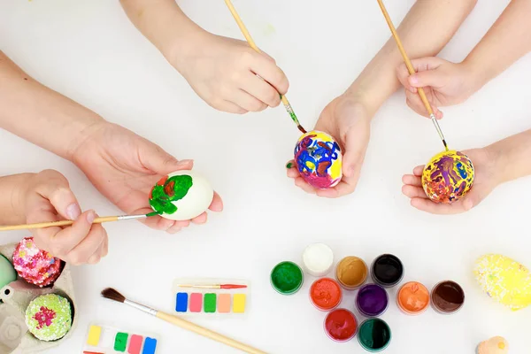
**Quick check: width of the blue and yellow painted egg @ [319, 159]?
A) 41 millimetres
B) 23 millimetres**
A

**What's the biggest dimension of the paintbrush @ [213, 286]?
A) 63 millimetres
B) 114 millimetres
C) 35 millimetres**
A

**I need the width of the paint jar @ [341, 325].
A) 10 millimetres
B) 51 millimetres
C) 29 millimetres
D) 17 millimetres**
C

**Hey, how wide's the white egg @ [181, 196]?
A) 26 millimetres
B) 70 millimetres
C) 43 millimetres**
C

